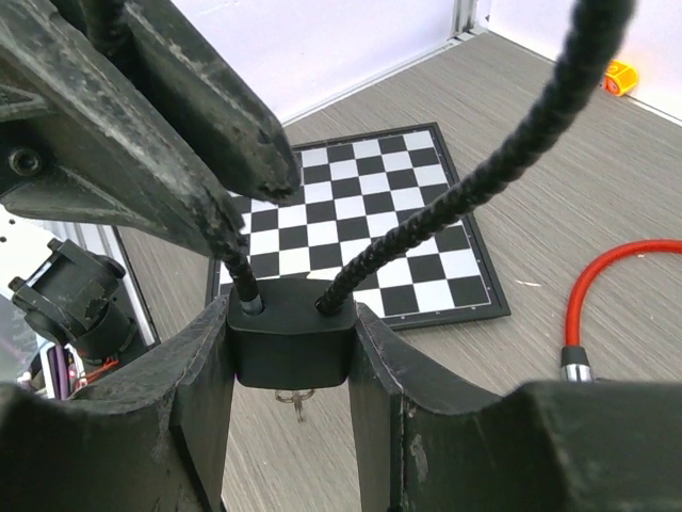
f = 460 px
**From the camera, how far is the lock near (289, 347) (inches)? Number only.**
4.8

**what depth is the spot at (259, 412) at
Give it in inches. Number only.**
17.6

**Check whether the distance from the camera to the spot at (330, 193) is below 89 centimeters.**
yes

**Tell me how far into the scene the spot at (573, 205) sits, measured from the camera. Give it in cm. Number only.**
56.9

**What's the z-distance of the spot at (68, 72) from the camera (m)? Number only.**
0.059

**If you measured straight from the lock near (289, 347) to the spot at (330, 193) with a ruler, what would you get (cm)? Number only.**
48.2

